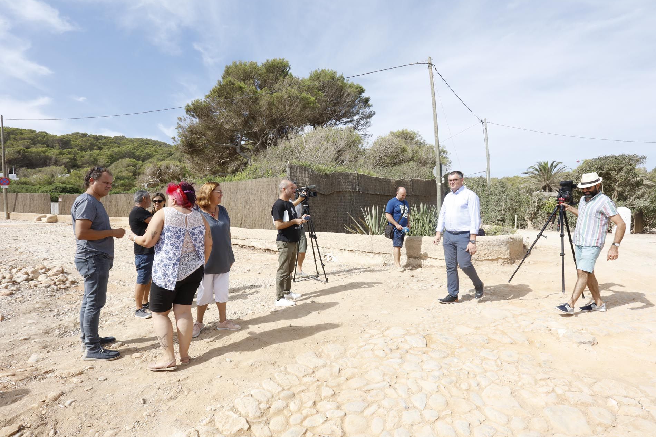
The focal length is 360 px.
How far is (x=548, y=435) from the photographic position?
2042mm

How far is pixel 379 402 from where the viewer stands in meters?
2.38

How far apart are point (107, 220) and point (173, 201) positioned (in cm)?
95

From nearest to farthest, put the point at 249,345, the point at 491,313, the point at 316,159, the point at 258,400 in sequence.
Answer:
1. the point at 258,400
2. the point at 249,345
3. the point at 491,313
4. the point at 316,159

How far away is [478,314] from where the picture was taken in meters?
4.01

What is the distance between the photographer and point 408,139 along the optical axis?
26.3 meters

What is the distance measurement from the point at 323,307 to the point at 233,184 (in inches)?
257

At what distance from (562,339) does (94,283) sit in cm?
417

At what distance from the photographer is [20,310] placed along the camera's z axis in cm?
441

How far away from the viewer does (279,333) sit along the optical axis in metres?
3.59

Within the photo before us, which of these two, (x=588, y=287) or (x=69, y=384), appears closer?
(x=69, y=384)

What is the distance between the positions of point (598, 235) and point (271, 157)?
1451 cm

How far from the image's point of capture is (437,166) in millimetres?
9928

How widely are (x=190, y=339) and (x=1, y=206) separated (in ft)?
91.4

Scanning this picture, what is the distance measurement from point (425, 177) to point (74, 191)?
2682 cm

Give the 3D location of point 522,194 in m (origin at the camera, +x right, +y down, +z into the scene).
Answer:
(8.63, -1.09, 15.86)

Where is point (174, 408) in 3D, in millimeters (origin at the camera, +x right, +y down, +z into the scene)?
(-990, 1229, 2362)

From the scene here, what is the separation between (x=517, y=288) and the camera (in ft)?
16.7

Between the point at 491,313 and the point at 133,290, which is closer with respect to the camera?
the point at 491,313

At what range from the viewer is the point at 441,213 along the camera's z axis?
15.5 feet

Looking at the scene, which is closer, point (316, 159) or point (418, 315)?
point (418, 315)

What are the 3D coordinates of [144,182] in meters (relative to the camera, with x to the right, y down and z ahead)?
(-12.79, -2.53, 25.41)

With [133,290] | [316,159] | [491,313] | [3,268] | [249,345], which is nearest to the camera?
[249,345]
